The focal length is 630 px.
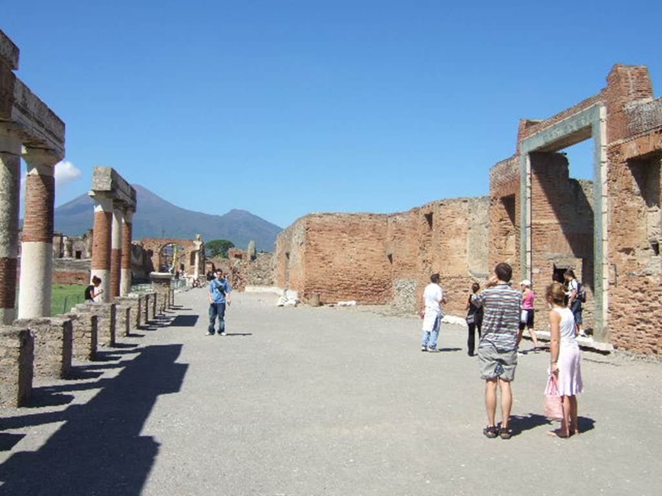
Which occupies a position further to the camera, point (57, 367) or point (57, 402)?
point (57, 367)

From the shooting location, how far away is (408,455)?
563 cm

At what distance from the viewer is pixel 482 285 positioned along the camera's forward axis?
21.8 meters

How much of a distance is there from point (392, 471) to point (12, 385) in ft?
15.2

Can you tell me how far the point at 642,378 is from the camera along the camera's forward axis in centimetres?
1038

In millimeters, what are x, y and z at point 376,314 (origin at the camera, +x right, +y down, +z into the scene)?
(1775, 2606, 24656)

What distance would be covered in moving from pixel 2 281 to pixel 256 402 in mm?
3737

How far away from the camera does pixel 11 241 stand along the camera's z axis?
854 cm

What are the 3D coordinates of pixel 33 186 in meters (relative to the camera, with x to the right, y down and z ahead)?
(-4.71, -0.98, 10.05)

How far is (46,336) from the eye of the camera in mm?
9070

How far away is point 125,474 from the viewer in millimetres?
5062

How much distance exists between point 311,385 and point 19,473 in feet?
14.6

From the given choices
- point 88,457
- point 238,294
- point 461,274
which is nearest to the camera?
point 88,457

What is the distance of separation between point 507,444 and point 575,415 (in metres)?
0.96

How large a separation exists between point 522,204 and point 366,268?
12987mm

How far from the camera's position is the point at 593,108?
1479 cm

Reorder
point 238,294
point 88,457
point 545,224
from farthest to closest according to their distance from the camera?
point 238,294, point 545,224, point 88,457

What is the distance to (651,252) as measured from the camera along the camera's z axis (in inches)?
518

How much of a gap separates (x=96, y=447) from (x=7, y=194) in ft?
14.0

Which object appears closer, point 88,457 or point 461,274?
point 88,457

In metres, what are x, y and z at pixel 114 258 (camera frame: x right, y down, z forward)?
(-6.51, 0.32, 19.05)

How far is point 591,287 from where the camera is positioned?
18.3 metres

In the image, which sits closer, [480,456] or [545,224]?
[480,456]
